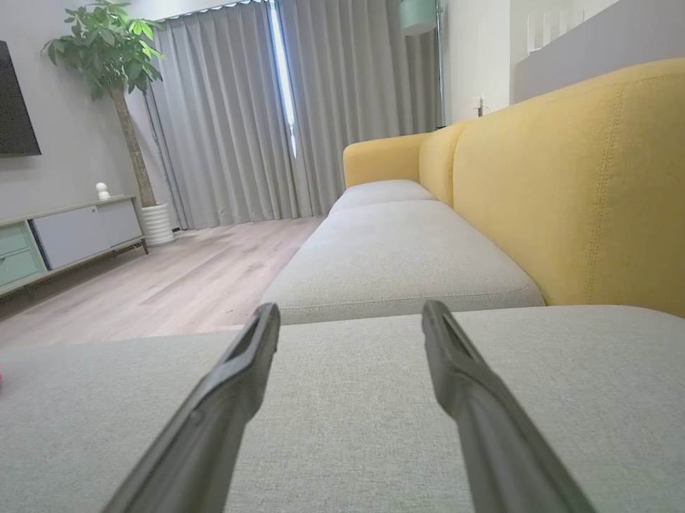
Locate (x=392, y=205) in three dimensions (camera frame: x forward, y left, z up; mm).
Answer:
(1505, -212, 213)

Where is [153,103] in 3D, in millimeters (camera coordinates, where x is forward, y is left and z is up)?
(3692, 1923, 1557)

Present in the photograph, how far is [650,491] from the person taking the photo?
19.6 centimetres

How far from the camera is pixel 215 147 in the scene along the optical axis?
3763 mm

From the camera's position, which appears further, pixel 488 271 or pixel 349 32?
pixel 349 32

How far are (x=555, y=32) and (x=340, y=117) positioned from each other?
228.3 centimetres

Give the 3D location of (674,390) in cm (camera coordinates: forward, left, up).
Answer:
(27.7, -28.1, -11.3)

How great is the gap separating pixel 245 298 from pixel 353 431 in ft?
4.966

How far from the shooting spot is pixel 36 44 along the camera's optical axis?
8.316 feet

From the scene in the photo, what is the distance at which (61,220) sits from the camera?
2.201 m

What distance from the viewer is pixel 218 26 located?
3470 millimetres

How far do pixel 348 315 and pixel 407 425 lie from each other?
1.255 ft

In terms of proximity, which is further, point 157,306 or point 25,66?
point 25,66

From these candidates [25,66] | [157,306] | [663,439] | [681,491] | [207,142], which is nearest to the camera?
[681,491]

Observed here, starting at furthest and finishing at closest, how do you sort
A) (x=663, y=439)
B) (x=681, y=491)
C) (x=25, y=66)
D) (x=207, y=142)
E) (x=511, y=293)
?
(x=207, y=142) > (x=25, y=66) > (x=511, y=293) > (x=663, y=439) > (x=681, y=491)

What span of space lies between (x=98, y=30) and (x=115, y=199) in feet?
4.100

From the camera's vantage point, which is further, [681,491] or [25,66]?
[25,66]

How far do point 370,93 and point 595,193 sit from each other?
3.295 meters

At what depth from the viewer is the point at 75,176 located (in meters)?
2.771

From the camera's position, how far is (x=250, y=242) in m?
2.906

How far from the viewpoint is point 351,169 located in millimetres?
2880

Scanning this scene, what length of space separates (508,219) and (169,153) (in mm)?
3832

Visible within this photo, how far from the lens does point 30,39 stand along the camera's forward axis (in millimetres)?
2491
